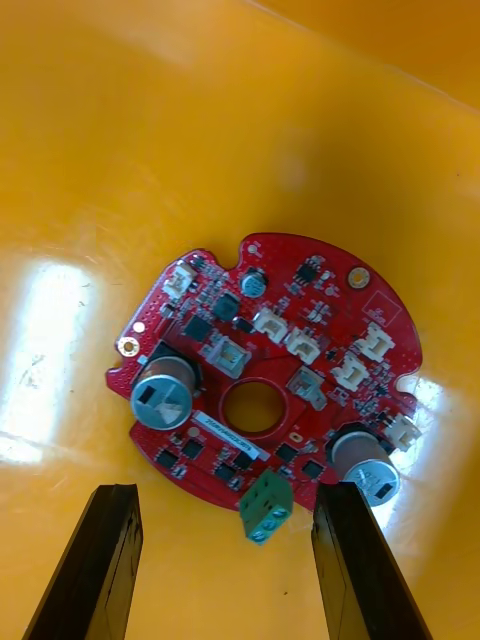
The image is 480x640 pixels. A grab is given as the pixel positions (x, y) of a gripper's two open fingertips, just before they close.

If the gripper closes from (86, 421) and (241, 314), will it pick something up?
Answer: Yes

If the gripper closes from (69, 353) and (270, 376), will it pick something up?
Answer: Yes

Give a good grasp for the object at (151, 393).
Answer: [[103, 362], [230, 403]]

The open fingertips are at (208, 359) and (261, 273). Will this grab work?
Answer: No

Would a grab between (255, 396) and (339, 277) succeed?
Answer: Yes

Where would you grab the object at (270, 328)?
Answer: [[255, 371], [316, 291]]

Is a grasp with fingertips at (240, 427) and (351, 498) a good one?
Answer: No

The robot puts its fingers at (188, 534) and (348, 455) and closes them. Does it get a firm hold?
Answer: No

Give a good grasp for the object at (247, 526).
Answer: [[228, 468], [300, 523]]

